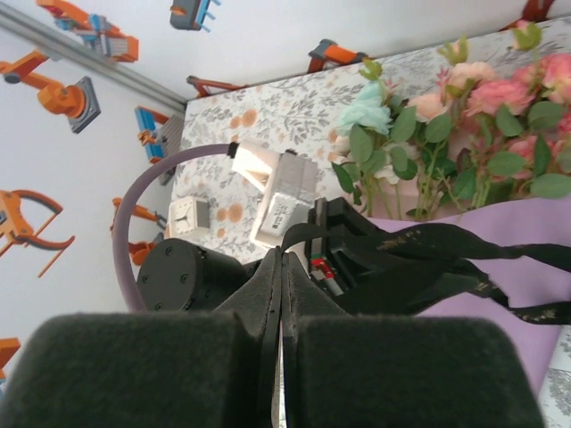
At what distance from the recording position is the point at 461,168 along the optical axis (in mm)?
436

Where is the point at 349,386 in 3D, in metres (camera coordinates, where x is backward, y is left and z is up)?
(-0.030, -0.005, -0.015)

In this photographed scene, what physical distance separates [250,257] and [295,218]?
1.509 feet

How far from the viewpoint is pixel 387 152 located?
0.489 metres

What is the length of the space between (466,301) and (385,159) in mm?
210

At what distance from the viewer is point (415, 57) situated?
0.545m

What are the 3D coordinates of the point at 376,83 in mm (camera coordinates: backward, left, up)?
(-509, -129, 188)

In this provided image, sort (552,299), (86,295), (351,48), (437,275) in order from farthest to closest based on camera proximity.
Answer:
(86,295)
(351,48)
(552,299)
(437,275)

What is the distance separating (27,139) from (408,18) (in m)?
0.713

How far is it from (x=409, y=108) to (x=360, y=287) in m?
0.303

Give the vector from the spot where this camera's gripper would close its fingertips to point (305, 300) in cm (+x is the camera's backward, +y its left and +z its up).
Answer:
(6.0, -0.6, -0.3)

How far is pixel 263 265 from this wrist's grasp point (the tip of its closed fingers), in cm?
2.8

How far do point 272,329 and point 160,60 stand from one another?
2.616 ft

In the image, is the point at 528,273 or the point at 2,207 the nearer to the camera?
the point at 528,273

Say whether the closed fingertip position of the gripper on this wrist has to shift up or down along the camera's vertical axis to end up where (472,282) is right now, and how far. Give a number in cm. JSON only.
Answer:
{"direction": "down", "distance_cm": 3.2}

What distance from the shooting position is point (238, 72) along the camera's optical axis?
2.425ft

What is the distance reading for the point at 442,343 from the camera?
3.3cm

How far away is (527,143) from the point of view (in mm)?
388

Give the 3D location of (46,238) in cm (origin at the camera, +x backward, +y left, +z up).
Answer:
(-70.9, 49.1, -5.3)

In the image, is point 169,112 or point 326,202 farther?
point 169,112

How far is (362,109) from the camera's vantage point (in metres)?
0.480

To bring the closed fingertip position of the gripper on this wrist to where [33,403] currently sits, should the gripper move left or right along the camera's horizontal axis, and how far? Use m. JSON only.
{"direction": "left", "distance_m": 0.020}

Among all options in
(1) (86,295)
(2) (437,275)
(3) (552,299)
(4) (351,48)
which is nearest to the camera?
(2) (437,275)

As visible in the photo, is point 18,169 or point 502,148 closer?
point 502,148

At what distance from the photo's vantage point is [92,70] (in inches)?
29.76

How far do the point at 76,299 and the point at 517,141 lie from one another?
855 millimetres

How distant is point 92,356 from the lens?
0.032 metres
